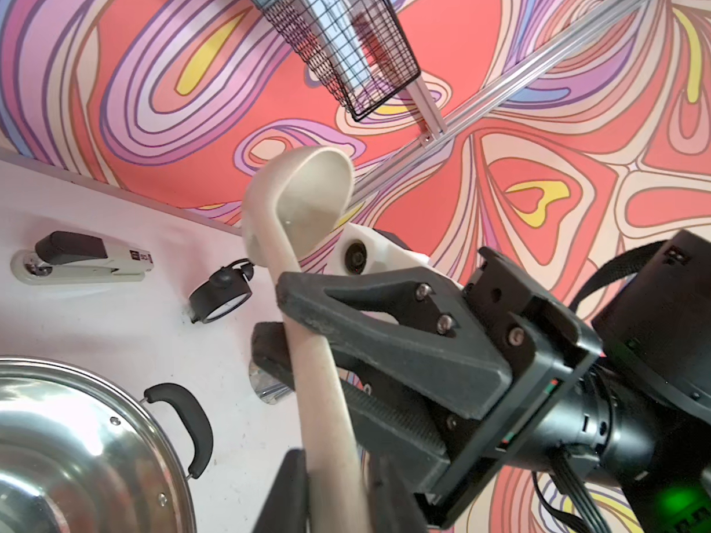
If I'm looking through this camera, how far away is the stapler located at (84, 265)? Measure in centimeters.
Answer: 43.6
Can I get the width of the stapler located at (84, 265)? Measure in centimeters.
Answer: 5.8
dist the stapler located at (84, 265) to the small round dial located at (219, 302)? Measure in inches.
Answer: 6.9
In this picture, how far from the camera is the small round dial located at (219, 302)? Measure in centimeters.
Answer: 56.1
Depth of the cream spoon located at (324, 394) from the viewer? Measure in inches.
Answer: 4.2
